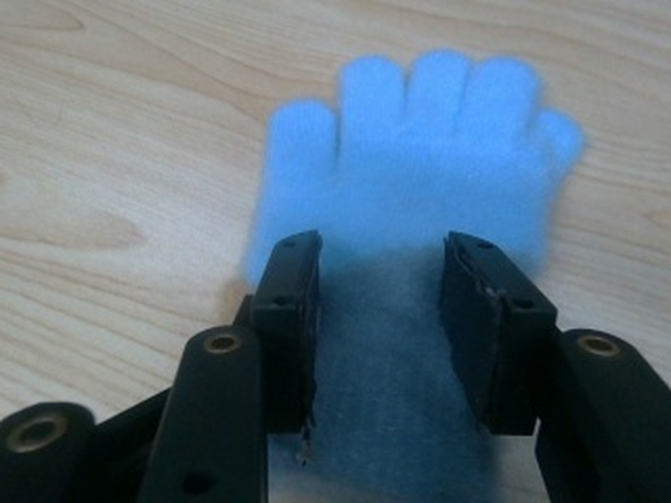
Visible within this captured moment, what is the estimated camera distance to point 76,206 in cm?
13.0

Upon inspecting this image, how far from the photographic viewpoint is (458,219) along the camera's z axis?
0.332 feet

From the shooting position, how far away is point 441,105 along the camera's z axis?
13.1 cm

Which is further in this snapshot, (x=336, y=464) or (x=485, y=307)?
(x=336, y=464)

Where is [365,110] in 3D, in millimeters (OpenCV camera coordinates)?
(9, -41, 133)

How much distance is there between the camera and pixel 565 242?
0.121 m

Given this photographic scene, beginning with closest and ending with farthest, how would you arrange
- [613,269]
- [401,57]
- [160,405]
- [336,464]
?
[160,405], [336,464], [613,269], [401,57]

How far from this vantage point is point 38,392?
10.8cm

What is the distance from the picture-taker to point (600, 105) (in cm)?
14.1

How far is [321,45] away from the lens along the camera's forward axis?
155mm

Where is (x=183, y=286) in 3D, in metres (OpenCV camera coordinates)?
(-0.039, 0.009, 0.118)

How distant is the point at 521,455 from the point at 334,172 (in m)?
0.076

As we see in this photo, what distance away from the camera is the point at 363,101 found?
5.29 inches

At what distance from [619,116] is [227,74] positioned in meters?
0.125

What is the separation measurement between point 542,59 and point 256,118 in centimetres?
9.6

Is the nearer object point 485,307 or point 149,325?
point 485,307

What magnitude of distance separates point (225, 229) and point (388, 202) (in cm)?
4.8
